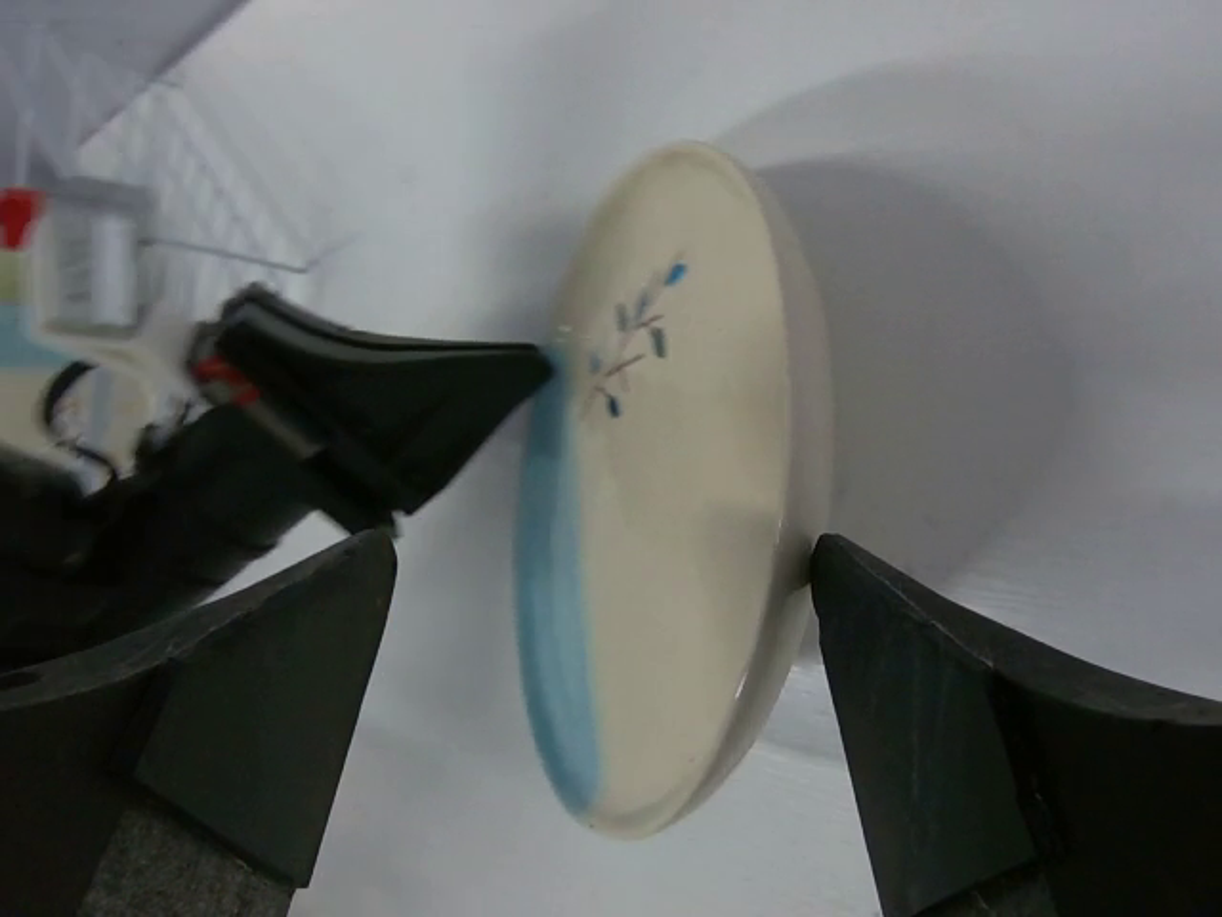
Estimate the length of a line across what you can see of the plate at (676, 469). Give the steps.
True size ≈ 17.9 cm
Edge pixels: (619, 833), (728, 158)
Size in pixels = √((728 - 619)² + (833 - 158)²) = 684 px
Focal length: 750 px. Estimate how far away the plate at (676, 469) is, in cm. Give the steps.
Distance = focal length × true size / size in pixels = 750 × 17.9 / 684 = 19.6 cm
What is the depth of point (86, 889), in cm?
6.9
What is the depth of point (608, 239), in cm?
25.9
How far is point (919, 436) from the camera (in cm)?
22.3
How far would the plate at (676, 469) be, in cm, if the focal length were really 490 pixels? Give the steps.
Distance = focal length × true size / size in pixels = 490 × 17.9 / 684 = 12.8 cm
